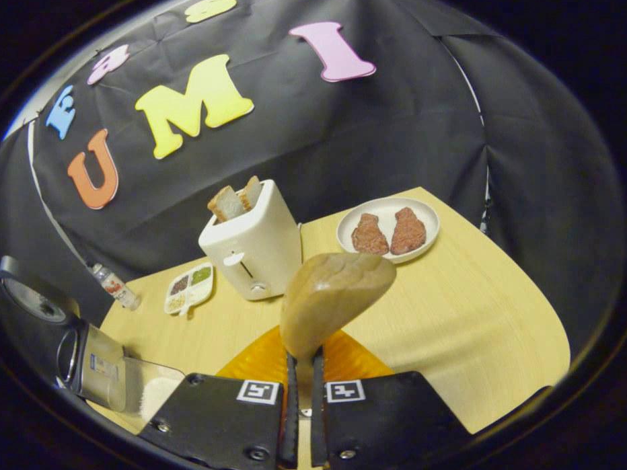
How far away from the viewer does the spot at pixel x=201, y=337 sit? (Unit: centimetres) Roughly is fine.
32 centimetres
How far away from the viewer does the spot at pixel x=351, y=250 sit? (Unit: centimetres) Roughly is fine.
38 centimetres
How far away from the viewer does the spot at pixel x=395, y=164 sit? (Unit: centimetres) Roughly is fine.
59 centimetres
